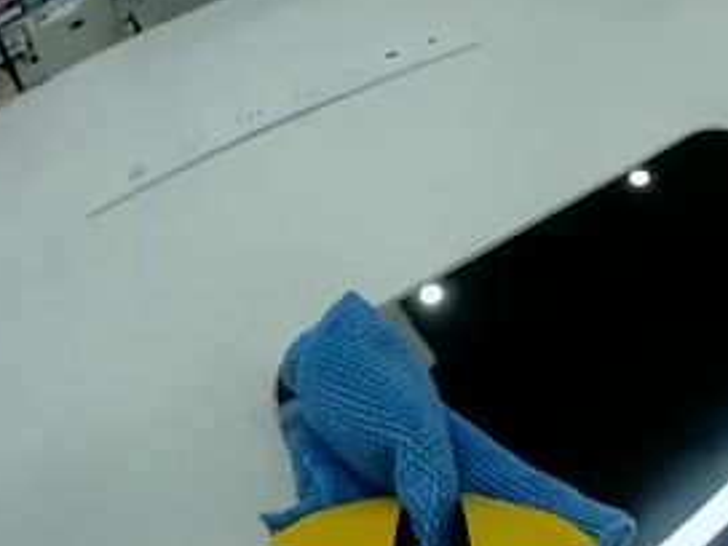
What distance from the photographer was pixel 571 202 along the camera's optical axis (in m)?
0.209

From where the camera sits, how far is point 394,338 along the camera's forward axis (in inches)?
5.30

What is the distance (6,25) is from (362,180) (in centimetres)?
283.2

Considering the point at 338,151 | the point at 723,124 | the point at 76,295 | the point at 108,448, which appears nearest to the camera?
the point at 108,448

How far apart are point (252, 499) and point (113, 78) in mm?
616

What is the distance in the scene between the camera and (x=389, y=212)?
0.245 metres

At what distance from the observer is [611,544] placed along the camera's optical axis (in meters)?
0.106

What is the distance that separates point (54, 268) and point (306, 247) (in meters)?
0.165

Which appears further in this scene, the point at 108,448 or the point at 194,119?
the point at 194,119

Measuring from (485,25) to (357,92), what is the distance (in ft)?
0.446

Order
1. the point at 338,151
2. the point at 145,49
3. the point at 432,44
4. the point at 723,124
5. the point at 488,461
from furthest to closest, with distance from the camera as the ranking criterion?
the point at 145,49 > the point at 432,44 > the point at 338,151 > the point at 723,124 > the point at 488,461

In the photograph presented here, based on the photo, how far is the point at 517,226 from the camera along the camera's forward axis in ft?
0.709

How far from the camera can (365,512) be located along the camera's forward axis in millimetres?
99

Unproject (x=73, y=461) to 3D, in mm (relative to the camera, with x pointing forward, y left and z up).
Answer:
(182, 108, -70)

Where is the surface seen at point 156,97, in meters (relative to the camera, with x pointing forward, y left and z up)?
(0.487, 0.196, 0.160)

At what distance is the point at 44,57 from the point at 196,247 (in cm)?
259.8

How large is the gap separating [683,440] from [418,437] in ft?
0.238

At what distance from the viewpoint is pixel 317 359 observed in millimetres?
135

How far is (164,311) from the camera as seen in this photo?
9.24 inches

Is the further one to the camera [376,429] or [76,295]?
[76,295]

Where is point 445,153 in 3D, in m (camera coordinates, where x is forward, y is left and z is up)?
(0.271, -0.040, 0.058)

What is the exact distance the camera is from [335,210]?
259 mm

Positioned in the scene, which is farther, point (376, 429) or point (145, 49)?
point (145, 49)
